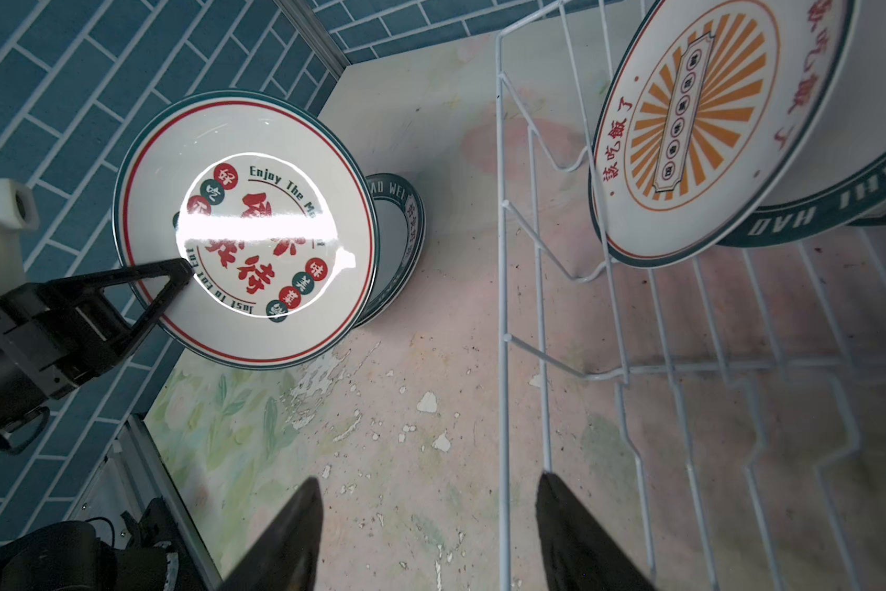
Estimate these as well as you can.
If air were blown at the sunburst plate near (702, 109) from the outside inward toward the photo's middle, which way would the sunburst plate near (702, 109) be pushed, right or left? left
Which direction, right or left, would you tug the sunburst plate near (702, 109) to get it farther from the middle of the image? right
